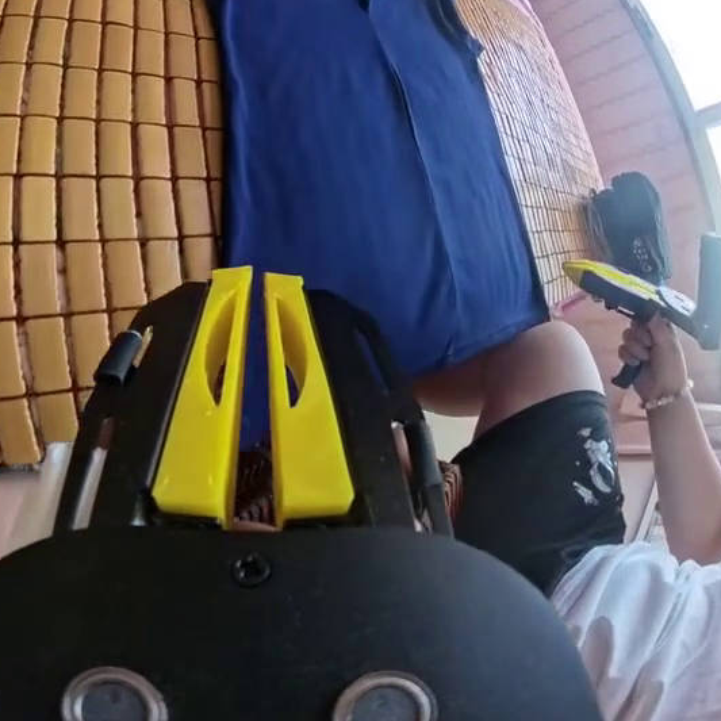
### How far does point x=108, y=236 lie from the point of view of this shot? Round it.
~7 in

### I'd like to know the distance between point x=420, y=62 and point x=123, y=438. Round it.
~22 in

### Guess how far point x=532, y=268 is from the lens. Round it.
~23 in

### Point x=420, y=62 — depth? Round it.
~16 in

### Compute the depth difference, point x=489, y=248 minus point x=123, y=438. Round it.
~16 in

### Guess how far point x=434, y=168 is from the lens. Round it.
~16 in

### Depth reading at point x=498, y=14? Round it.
~28 in

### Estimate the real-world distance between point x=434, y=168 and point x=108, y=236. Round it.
~14 in

